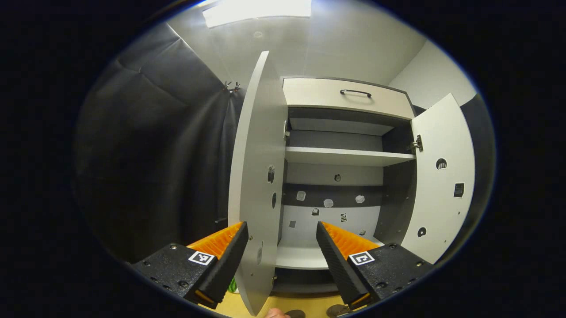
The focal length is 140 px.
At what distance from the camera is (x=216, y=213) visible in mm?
733

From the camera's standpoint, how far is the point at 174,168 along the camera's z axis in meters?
0.481

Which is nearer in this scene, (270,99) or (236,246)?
(236,246)

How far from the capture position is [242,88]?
2.994 ft

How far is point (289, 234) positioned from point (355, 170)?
45.6 centimetres

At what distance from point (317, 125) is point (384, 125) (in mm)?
286

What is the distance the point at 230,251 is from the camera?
8.3 centimetres

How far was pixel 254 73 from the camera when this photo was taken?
0.171 m

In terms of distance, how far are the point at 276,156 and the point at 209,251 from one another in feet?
0.801

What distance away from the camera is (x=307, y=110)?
42.8cm

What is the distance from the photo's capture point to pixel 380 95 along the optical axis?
36.5 cm

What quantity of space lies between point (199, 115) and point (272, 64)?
1.954 feet

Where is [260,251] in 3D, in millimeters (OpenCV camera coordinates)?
(-43, 185, 201)

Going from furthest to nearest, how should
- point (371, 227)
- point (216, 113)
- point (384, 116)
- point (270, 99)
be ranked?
point (216, 113), point (371, 227), point (384, 116), point (270, 99)

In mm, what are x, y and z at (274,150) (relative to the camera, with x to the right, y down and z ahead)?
(-20, -23, 282)

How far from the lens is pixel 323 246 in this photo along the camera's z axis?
10.7 centimetres

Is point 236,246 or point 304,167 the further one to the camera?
point 304,167

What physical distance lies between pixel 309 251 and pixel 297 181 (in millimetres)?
357

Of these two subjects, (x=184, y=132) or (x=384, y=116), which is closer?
(x=384, y=116)

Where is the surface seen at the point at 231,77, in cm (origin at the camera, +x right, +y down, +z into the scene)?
(-43.3, -78.0, 91.8)

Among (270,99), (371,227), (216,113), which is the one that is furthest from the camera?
(216,113)

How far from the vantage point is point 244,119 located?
15.5 cm

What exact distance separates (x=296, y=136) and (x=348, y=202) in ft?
1.377
